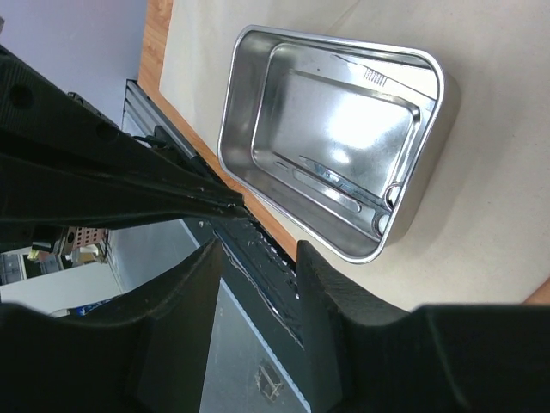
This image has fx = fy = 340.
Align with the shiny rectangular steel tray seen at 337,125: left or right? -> right
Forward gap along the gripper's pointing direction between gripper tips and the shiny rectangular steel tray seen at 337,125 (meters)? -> 0.181 meters
